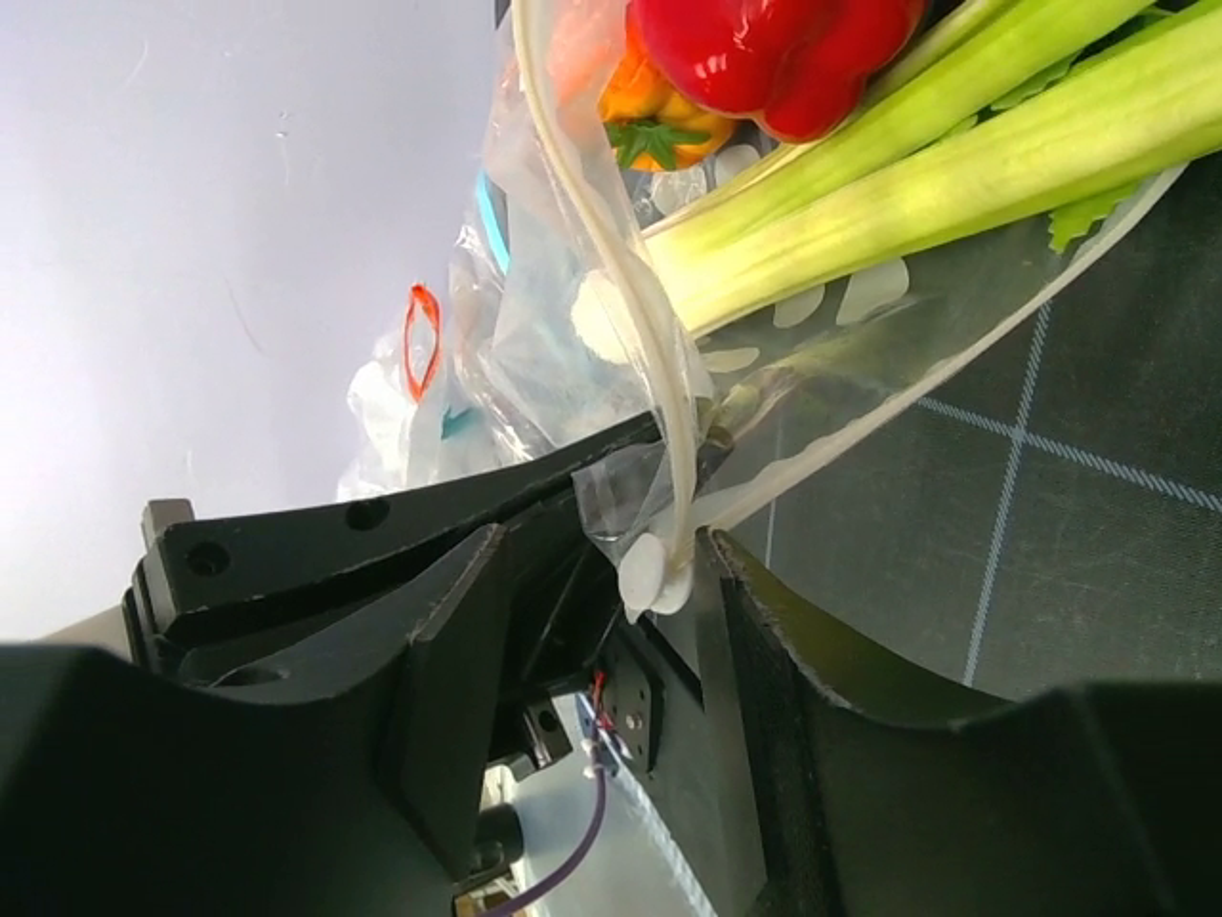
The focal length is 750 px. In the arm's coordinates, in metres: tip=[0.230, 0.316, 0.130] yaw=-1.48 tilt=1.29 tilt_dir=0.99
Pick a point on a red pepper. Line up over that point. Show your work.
Red pepper: at (787, 65)
Spot straight below the gripper: (1028, 494)
Error right in the image ~ -0.030 m
Error up in the image ~ 0.101 m
Image right, in the arm's axes = (cos(yaw), sin(yaw)) = (cos(-1.48), sin(-1.48)) = (0.091, -0.996)
Image up, in the arm's axes = (-sin(yaw), cos(yaw)) = (0.996, 0.091)
Move = error right * image right + error up * image up = -0.030 * (0.091, -0.996) + 0.101 * (0.996, 0.091) = (0.098, 0.039) m
New position = tip + move = (0.230, 0.316) + (0.098, 0.039) = (0.328, 0.355) m
Distance to move = sqrt(0.098**2 + 0.039**2) = 0.105 m
Lined up before moving (within 0.02 m)? 0.105 >= 0.02, so no
